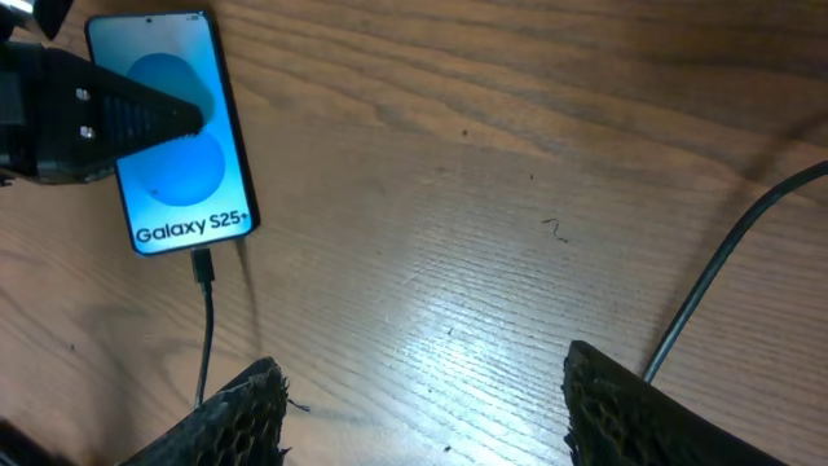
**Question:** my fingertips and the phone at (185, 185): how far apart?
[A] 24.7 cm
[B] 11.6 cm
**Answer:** A

